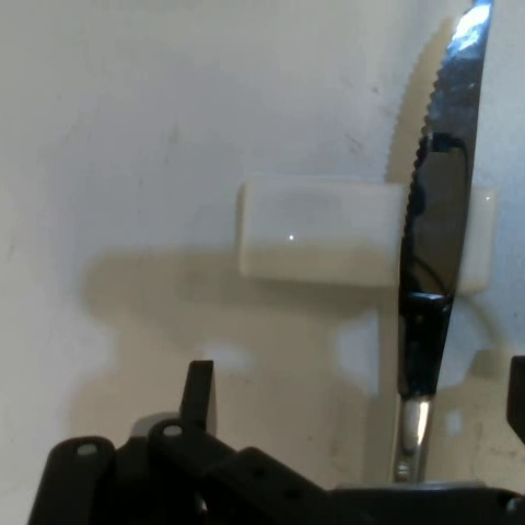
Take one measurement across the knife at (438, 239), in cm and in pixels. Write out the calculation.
True size ≈ 1.7 cm
Edges: (404, 235), (463, 243)
Size in the image = √((463 − 404)² + (243 − 235)²) = 60 px
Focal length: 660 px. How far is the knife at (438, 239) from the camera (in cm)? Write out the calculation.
Depth = focal length × true size ÷ size in the image = 660 × 1.7 ÷ 60 = 18.7 cm
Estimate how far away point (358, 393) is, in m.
0.218
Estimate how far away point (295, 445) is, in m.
0.222
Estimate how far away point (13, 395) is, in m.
0.235
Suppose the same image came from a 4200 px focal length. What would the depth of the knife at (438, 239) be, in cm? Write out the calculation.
Depth = focal length × true size ÷ size in the image = 4200 × 1.7 ÷ 60 = 119.0 cm
